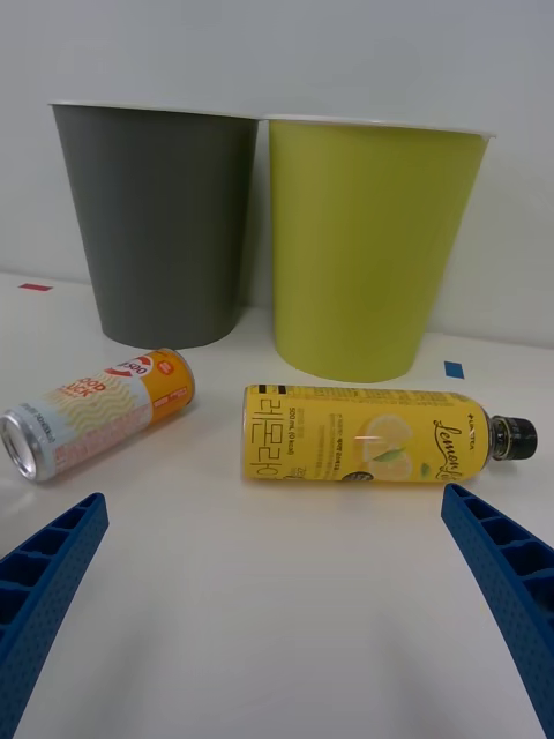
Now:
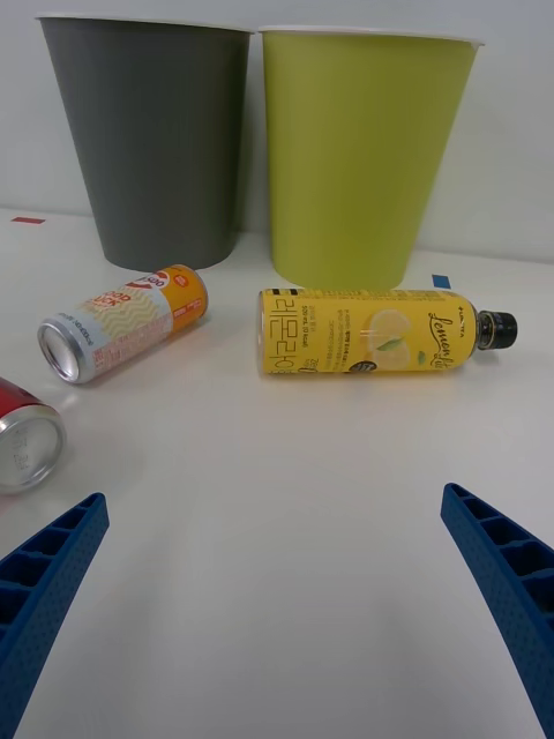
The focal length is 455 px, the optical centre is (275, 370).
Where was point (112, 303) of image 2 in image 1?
[84, 392]
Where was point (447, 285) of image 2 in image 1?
[460, 375]
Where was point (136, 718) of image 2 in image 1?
out of view
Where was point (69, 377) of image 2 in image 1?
[29, 473]
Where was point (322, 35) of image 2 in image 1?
[325, 125]
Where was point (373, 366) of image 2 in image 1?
[369, 477]
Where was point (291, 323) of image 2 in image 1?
[276, 428]
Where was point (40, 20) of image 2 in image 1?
[53, 106]
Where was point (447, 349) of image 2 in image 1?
[454, 462]
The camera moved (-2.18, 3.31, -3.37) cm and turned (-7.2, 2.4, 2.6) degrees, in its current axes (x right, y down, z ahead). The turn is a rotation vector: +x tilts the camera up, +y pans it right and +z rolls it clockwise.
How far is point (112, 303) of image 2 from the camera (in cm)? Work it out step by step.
In image 1: (84, 392)
Lens distortion: small
Corrected for the turn = (84, 392) rotated by (7.2, -2.4, -2.6) degrees = (61, 344)
Shift in x = 61 − 112 = -51 px
Pixels from centre = 61 − 275 = -214 px
Depth = (focal length × move right − pixels from centre × move ahead) / shift = (455 × (-2.18) − (-214) × (-3.37)) / (-51) = (-991.9 − 721.18) / (-51) = -1713.08 / (-51) = 33.6 cm
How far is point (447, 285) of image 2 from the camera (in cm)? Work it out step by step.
In image 1: (460, 375)
Lens distortion: small
Corrected for the turn = (460, 375) rotated by (7.2, -2.4, -2.6) degrees = (438, 310)
Shift in y = 310 − 285 = 25 px
Pixels from centre = 310 − 370 = -60 px
Depth = (focal length × move down − pixels from centre × move ahead) / shift = (455 × 3.31 − (-60) × (-3.37)) / 25 = (1506.05 − 202.2) / 25 = 1303.85 / 25 = 52.2 cm
